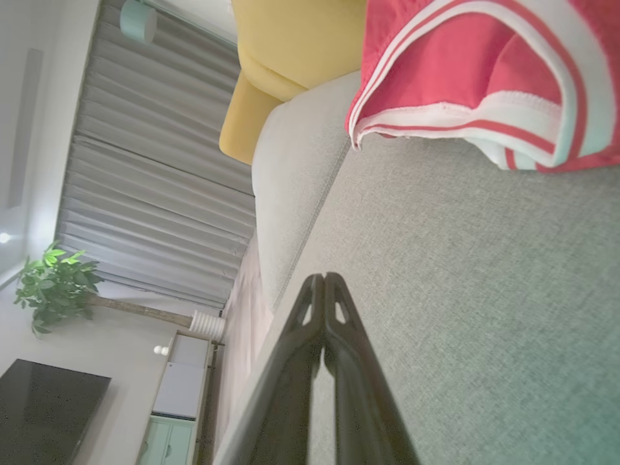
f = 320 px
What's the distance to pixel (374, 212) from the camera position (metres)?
About 0.27 metres from the camera.
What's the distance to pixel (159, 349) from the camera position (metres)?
About 3.12 metres from the camera.
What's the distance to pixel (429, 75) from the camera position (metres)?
About 0.18 metres from the camera.
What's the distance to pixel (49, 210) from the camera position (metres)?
About 3.42 metres from the camera.
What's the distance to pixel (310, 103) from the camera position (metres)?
About 0.89 metres from the camera.
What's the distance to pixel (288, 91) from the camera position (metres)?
About 1.87 metres from the camera.
